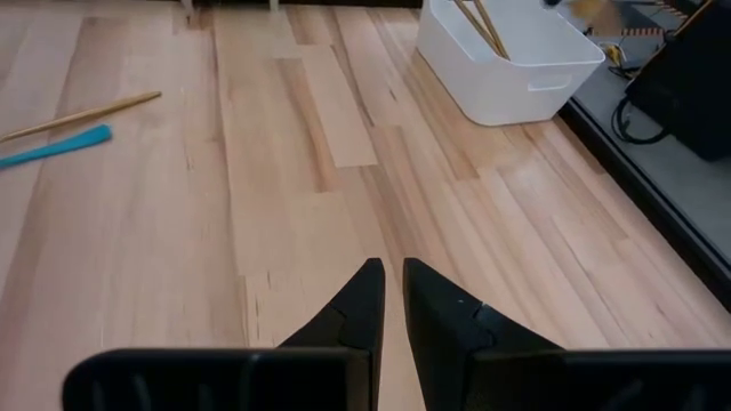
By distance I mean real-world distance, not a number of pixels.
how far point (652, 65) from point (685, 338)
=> roughly 2.20 m
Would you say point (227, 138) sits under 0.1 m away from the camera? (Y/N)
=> N
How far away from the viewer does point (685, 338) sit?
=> roughly 0.29 m
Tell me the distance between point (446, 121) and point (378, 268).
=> roughly 0.34 m
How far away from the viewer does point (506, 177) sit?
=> roughly 0.37 m
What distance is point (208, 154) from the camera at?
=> roughly 0.32 m
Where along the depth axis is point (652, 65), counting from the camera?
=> roughly 1.89 m
